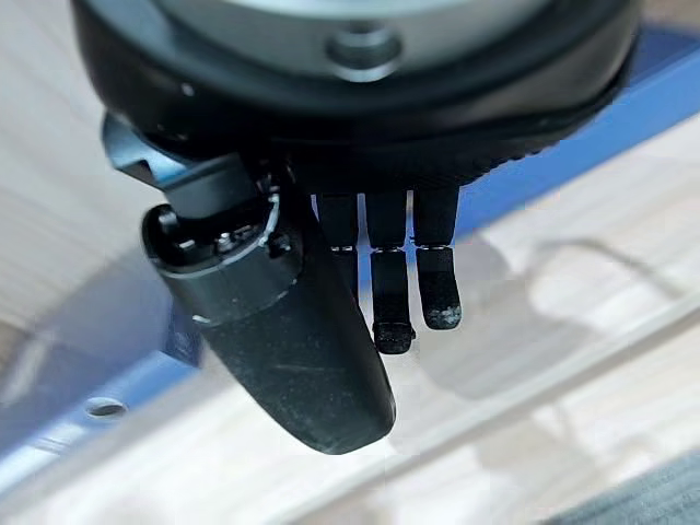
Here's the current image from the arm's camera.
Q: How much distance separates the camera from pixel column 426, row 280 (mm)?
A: About 136 mm.
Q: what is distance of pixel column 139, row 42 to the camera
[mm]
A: About 43 mm from the camera.
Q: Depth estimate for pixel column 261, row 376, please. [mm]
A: It's roughly 60 mm from the lens.
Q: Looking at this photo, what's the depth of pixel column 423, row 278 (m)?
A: It's about 0.137 m away.
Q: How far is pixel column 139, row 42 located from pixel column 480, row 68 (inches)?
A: Around 1.8 in.
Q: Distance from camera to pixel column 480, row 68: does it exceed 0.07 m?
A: No
